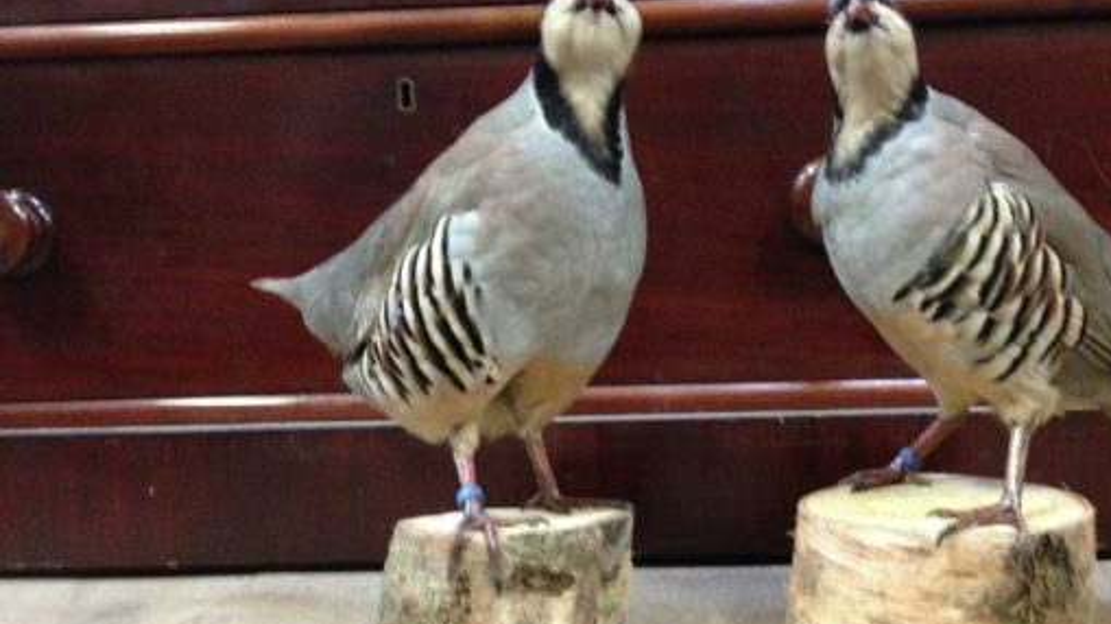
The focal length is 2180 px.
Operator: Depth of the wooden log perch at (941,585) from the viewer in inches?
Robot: 38.6
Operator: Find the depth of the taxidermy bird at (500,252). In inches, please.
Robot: 39.1
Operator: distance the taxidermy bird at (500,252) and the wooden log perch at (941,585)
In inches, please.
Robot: 9.8
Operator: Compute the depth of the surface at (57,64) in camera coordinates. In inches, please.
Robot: 48.5
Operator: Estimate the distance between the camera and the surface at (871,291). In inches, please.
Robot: 40.2
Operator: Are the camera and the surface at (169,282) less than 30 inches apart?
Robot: No.
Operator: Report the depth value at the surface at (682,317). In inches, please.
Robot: 48.6
